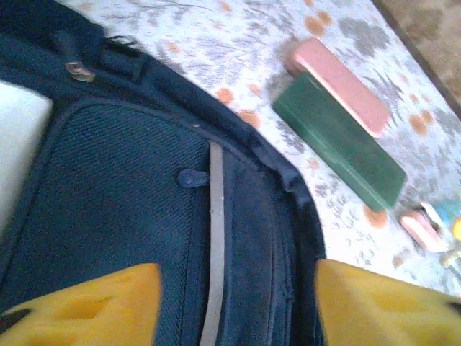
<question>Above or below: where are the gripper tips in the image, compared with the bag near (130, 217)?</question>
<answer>Below.</answer>
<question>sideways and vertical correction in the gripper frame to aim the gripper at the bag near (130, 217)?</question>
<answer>2.6in to the left and 1.2in down.</answer>
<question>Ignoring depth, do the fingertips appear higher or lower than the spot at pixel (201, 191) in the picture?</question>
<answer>Lower.</answer>
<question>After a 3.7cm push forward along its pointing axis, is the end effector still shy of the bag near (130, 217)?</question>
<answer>Yes.</answer>
